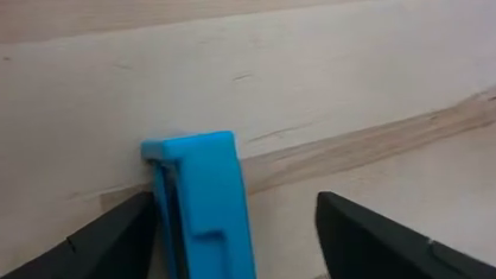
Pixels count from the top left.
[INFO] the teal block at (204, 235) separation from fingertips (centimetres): 2.1
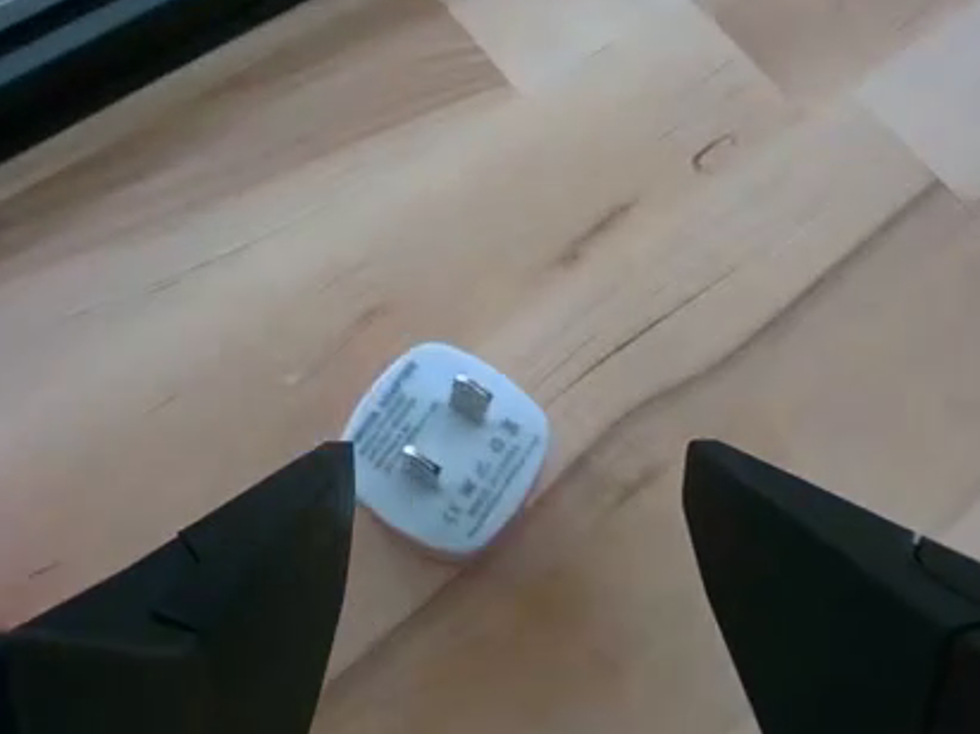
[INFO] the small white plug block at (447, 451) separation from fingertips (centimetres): 1.5
